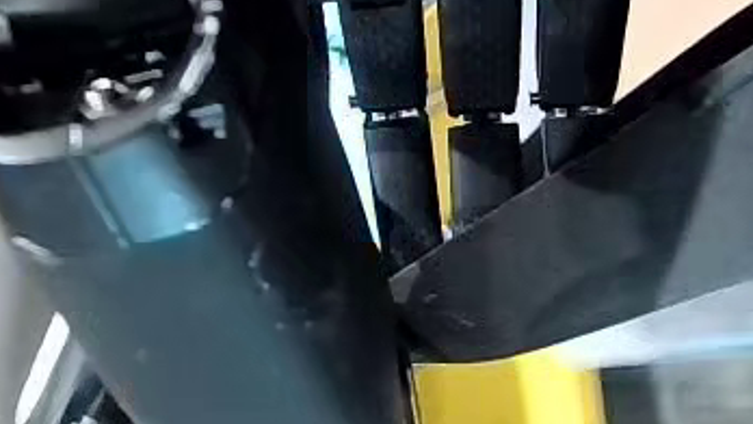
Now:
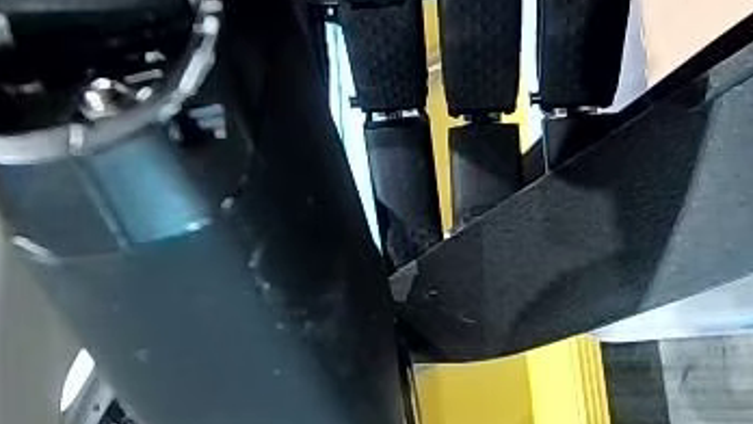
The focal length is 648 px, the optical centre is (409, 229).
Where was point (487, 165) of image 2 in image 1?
moved
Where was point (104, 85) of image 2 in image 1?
on the gripper
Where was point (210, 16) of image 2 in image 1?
on the gripper
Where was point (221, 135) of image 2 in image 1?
on the gripper
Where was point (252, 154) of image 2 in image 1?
on the gripper
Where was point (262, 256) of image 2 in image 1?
on the gripper
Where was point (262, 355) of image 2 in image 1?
on the gripper
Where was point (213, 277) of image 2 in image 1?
on the gripper
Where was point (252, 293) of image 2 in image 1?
on the gripper
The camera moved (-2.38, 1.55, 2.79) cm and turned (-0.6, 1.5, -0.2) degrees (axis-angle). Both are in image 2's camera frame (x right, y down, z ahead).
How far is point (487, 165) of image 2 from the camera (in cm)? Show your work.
Match in image 1: it moved, so can't triangulate
Estimated depth ≈ 12.7 cm
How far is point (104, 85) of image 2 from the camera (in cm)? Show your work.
Match in image 1: it moves with the camera, so can't triangulate
Estimated depth ≈ 5.4 cm
